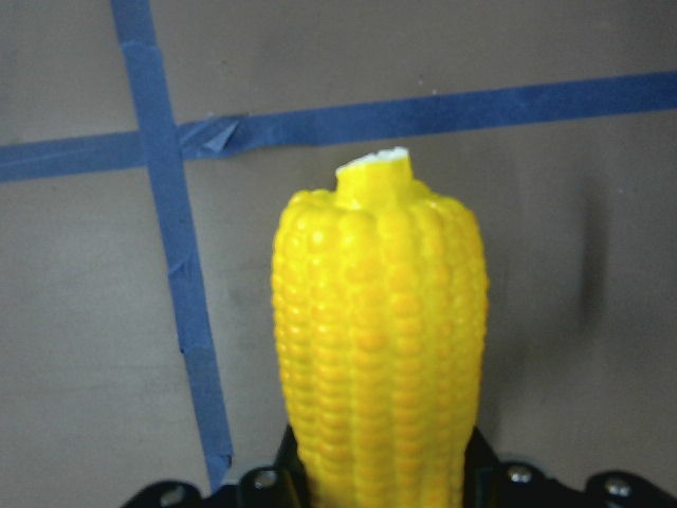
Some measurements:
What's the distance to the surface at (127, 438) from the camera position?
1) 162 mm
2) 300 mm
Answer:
1
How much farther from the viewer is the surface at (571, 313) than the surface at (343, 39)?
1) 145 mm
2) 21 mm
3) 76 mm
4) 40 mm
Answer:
2
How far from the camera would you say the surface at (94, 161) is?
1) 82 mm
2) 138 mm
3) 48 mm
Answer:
2
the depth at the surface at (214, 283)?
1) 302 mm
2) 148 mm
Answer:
2
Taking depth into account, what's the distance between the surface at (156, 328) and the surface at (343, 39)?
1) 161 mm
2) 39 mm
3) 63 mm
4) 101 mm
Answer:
4
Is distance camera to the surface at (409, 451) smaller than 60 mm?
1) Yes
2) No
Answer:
2
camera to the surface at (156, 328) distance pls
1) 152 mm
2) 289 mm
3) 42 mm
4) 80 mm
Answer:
1
